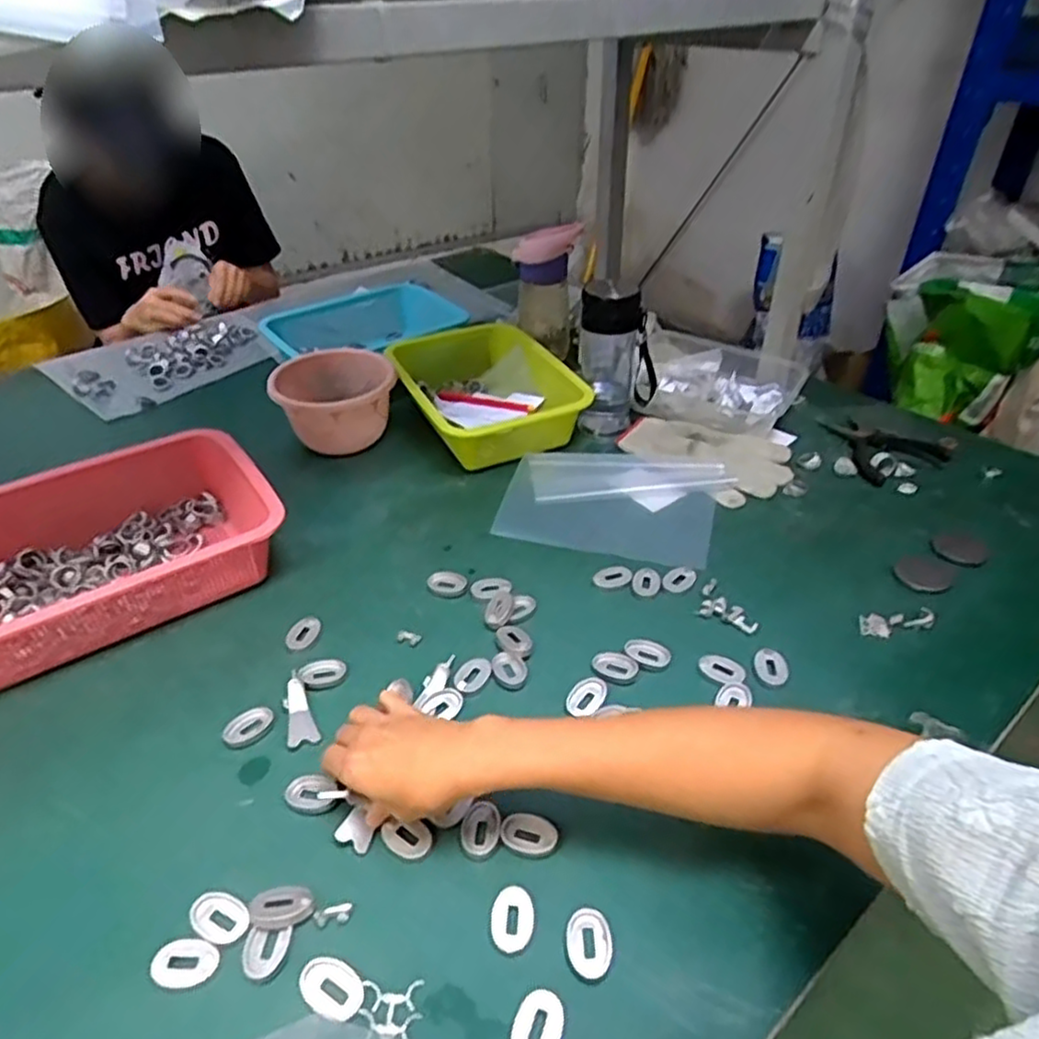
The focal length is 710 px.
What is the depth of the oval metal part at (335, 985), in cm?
40.8
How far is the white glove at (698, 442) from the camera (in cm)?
85.1
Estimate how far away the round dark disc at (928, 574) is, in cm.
67.9
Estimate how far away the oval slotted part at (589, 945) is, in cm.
42.5
